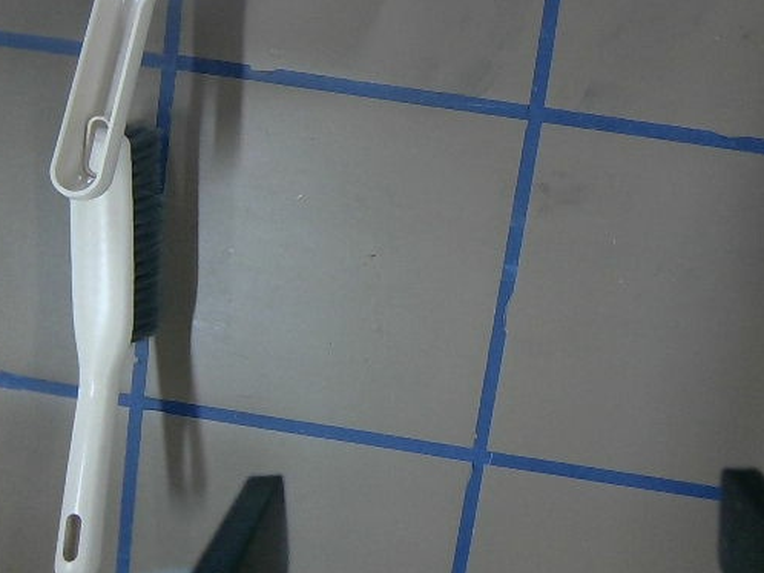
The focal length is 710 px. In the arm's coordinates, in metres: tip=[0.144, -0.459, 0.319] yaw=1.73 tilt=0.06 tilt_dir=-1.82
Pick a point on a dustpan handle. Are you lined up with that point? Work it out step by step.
Dustpan handle: at (88, 143)
Where the gripper would land: (492, 284)
Error right in the picture: about -0.223 m
Error up in the picture: about 0.094 m
Picture right, in the arm's axes = (cos(yaw), sin(yaw)) = (cos(1.73), sin(1.73)) = (-0.159, 0.987)
Picture up, in the arm's axes = (-sin(yaw), cos(yaw)) = (-0.987, -0.159)
Move = error right * picture right + error up * picture up = -0.223 * (-0.159, 0.987) + 0.094 * (-0.987, -0.159) = (-0.057, -0.235) m
Goal = tip + move = (0.144, -0.459) + (-0.057, -0.235) = (0.087, -0.694) m
Length of the move = sqrt((-0.057)^2 + (-0.235)^2) = 0.242 m
Lined up (within 0.02 m)? 0.242 >= 0.02, so no
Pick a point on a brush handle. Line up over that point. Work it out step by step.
Brush handle: at (102, 232)
Where the gripper would land: (492, 284)
Error right in the picture: about -0.236 m
Error up in the picture: about 0.042 m
Picture right, in the arm's axes = (cos(yaw), sin(yaw)) = (cos(1.73), sin(1.73)) = (-0.159, 0.987)
Picture up, in the arm's axes = (-sin(yaw), cos(yaw)) = (-0.987, -0.159)
Move = error right * picture right + error up * picture up = -0.236 * (-0.159, 0.987) + 0.042 * (-0.987, -0.159) = (-0.004, -0.240) m
Goal = tip + move = (0.144, -0.459) + (-0.004, -0.240) = (0.140, -0.699) m
Length of the move = sqrt((-0.004)^2 + (-0.240)^2) = 0.240 m
Already lined up (within 0.02 m)? 0.240 >= 0.02, so no
